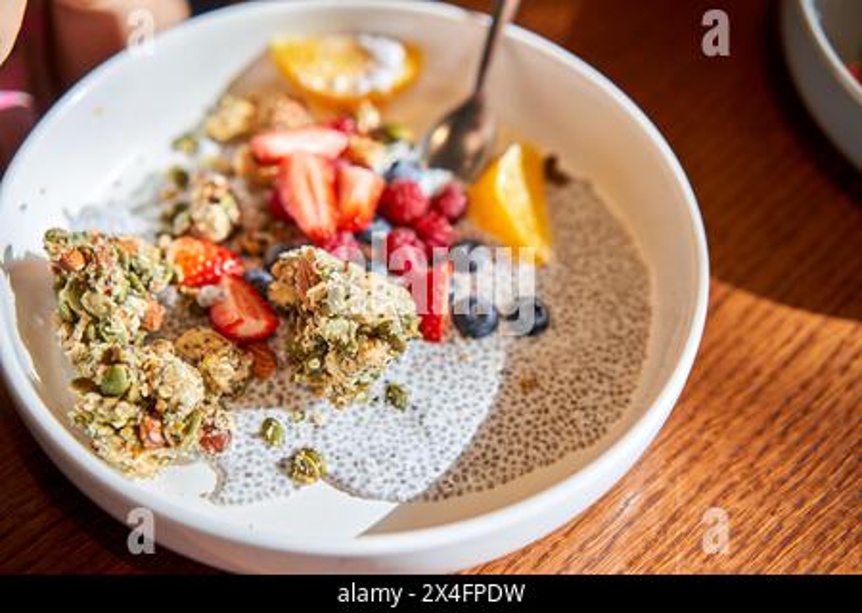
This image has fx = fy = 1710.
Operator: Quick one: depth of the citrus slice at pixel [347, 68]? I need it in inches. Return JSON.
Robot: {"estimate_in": 22.8}
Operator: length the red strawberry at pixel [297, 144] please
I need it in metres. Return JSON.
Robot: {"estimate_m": 0.031}
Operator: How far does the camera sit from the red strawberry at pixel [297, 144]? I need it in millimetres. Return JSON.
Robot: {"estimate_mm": 557}
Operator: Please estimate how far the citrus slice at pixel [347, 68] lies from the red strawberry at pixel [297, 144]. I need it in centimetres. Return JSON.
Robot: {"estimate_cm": 3.9}
